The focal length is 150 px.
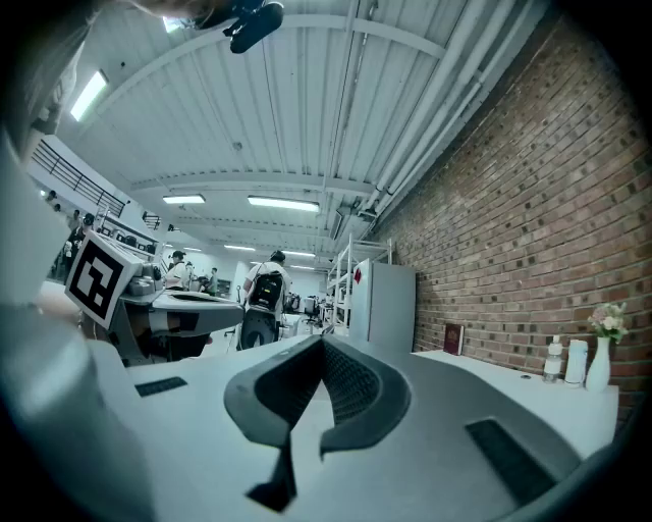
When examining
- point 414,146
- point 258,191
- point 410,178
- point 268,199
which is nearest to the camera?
point 414,146

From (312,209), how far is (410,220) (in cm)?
156.0

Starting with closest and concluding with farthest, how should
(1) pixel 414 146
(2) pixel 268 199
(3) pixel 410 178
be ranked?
(1) pixel 414 146, (3) pixel 410 178, (2) pixel 268 199

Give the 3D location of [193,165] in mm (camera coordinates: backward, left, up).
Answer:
(-2033, 2396, 1699)

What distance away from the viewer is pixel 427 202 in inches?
57.64

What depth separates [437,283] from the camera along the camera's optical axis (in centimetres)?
123.2

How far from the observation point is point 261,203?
249.2 centimetres

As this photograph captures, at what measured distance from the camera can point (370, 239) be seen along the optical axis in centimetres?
335.2

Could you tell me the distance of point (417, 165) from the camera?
4.448ft

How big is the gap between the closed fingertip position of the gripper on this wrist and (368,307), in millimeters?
1396

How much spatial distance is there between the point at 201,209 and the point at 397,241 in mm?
4947

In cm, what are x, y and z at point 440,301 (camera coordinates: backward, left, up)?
(-115.7, -103.3, -37.8)

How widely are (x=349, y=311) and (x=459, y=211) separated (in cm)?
159.2

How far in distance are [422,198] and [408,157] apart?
497 mm

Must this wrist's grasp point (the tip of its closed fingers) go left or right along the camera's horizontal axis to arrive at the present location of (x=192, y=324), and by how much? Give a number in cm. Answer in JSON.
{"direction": "left", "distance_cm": 12.1}

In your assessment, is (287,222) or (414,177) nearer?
(414,177)

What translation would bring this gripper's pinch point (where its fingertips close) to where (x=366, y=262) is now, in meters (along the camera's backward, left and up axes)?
(-1.431, -0.432, 0.016)

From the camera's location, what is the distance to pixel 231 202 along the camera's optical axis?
325.7cm

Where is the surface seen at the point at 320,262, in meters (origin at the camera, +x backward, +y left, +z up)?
(-4.744, 0.131, -0.113)

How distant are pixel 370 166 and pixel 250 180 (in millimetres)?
1904

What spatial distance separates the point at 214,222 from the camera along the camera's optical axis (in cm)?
405.0

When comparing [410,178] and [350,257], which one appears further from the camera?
[350,257]

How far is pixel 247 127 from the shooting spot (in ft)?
4.94

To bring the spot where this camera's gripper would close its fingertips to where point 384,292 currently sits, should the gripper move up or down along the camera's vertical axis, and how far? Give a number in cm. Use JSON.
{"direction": "down", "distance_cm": 27.0}

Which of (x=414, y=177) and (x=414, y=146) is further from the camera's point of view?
(x=414, y=177)

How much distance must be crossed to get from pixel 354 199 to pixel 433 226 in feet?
5.76

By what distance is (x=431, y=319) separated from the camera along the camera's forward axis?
4.022 ft
